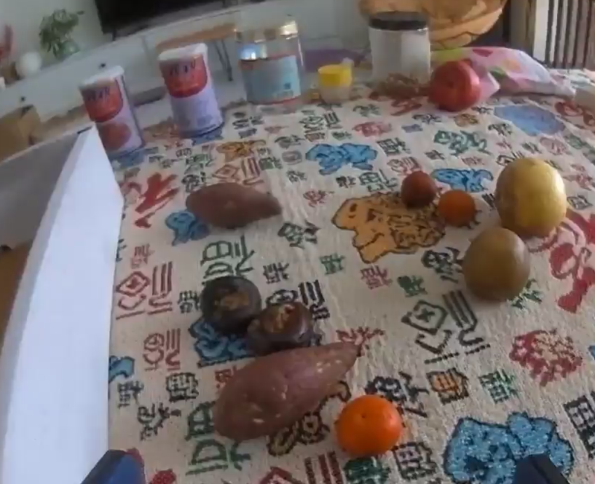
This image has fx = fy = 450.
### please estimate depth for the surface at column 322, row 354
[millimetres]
240

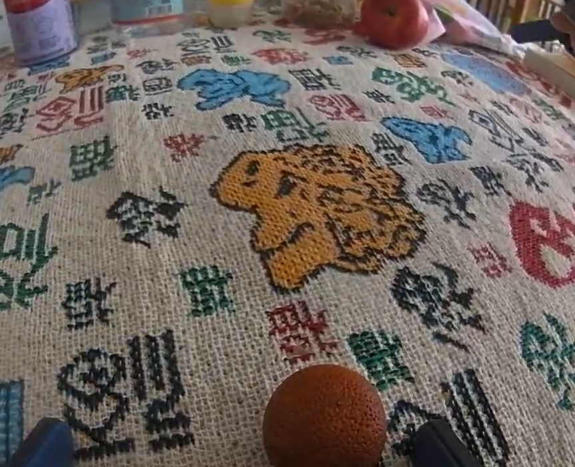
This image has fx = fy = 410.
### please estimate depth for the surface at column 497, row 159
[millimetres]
230

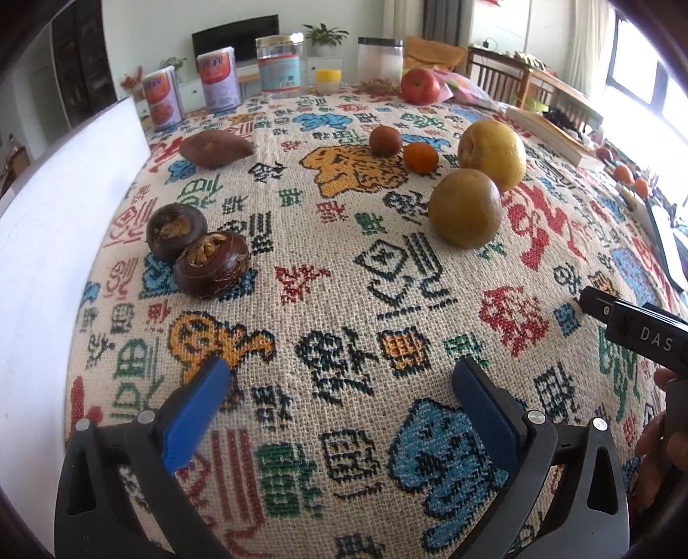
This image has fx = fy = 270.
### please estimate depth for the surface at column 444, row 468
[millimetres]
83

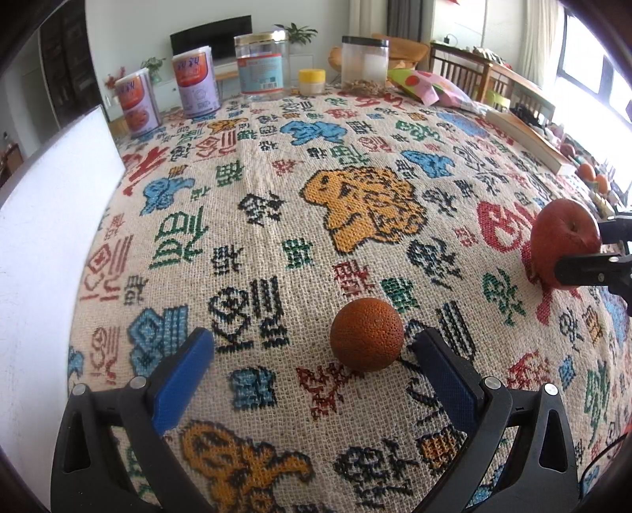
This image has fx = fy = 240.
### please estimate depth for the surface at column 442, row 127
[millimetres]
279

